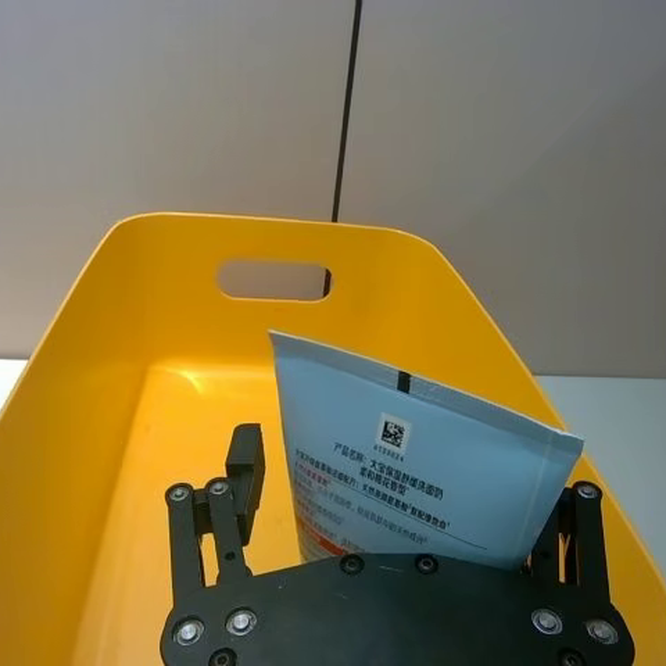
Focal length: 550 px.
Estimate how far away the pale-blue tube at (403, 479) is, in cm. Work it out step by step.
Physical size ~ 6.7 cm
Opposite edges: (285, 442), (543, 524)
Size in pixels = sqrt((543 - 285)**2 + (524 - 442)**2) = 271 px
Depth = focal length * physical size / size in pixels = 550 * 6.7 / 271 = 13.6 cm
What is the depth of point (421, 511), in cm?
13.1
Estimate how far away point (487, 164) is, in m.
0.379
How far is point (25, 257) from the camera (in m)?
0.373
